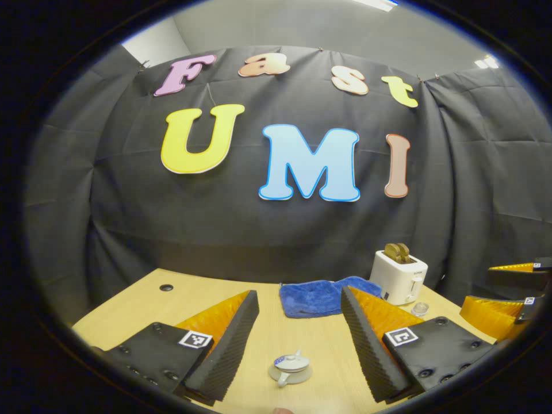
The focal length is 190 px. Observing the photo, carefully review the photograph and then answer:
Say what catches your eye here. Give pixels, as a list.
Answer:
- small whitish teapot lid (291, 367)

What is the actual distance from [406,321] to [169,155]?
822 mm

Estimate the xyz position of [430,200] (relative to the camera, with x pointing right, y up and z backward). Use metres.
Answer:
(0.739, 0.044, -0.657)

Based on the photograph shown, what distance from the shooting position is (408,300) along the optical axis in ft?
1.388

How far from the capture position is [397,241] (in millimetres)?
685

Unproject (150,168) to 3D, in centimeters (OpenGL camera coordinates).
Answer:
(-54.7, 19.4, -64.9)

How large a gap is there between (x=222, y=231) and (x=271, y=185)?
26.9 centimetres

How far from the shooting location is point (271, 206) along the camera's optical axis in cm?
67.2

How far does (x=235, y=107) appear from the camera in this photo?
639 millimetres

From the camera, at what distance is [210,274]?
70.5cm

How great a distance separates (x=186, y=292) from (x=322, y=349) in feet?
1.732

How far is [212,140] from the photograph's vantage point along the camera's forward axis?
2.079 feet

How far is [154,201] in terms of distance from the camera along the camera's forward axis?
2.171 ft

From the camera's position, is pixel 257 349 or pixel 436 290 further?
pixel 436 290

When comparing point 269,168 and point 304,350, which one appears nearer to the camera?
point 304,350

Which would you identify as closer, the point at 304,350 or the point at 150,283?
the point at 304,350

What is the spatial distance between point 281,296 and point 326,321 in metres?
0.192

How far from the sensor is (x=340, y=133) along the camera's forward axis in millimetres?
655
